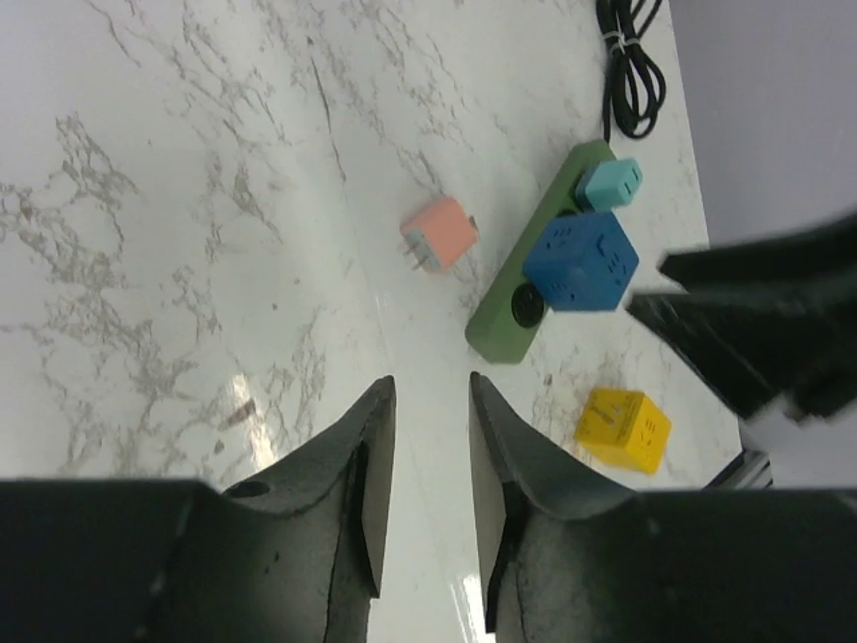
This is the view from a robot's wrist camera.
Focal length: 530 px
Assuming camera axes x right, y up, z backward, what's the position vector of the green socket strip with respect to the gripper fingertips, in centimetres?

(5.6, 1.7, -27.0)

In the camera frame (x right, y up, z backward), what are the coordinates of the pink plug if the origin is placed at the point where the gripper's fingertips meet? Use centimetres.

(0.6, 8.5, -23.8)

